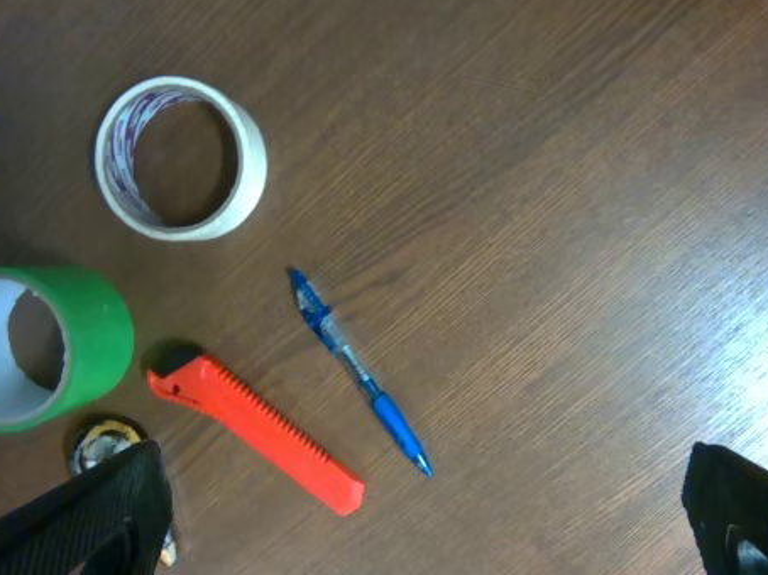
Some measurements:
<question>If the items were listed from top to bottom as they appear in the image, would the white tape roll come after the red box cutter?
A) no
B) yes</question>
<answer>A</answer>
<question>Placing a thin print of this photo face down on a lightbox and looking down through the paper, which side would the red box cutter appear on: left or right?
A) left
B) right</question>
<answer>B</answer>
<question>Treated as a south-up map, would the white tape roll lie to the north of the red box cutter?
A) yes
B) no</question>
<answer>B</answer>
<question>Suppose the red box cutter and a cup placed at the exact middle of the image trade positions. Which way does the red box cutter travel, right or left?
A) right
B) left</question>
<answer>A</answer>
